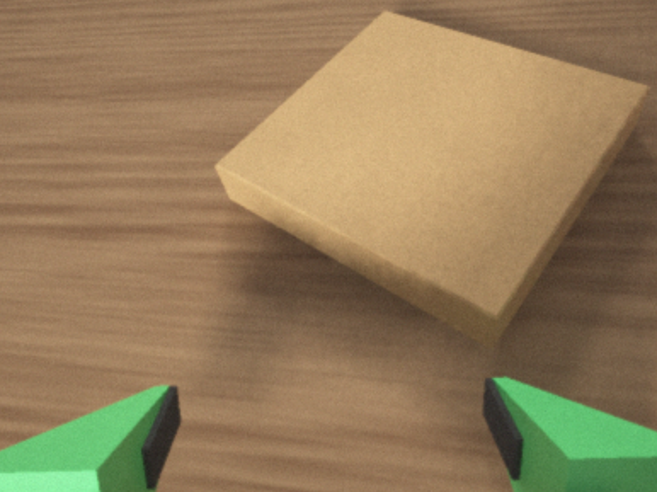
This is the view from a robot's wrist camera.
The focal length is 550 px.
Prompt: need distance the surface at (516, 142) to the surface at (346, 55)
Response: Straight line: 3.5 inches.

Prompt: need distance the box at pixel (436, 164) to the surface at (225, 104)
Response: Straight line: 4.8 inches.

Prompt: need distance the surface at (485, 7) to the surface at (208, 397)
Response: Straight line: 9.1 inches.

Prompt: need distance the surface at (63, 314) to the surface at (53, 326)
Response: Straight line: 0.2 inches.

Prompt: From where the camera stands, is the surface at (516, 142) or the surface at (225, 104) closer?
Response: The surface at (516, 142) is closer to the camera.

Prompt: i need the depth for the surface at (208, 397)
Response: The depth is 7.1 inches.

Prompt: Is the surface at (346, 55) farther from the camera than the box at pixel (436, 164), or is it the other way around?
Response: I think the surface at (346, 55).

